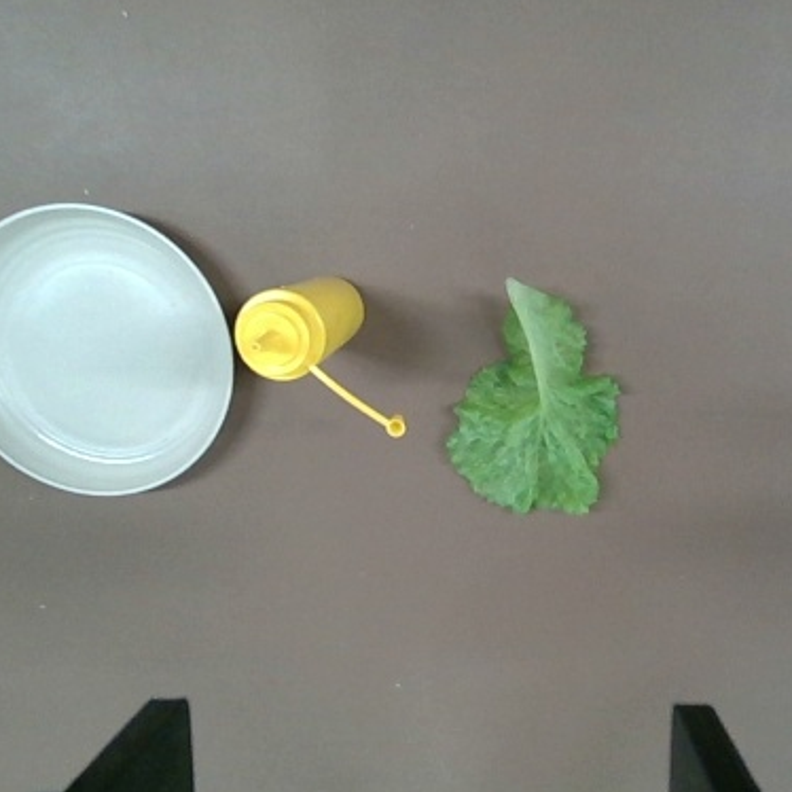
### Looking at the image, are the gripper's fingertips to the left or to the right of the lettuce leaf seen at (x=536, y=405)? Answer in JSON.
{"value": "left"}

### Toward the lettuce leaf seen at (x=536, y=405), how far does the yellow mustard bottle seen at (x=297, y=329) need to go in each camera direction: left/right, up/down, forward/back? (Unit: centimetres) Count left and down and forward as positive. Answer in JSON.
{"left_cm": -12.8, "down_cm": 3.5, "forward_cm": 14.2}

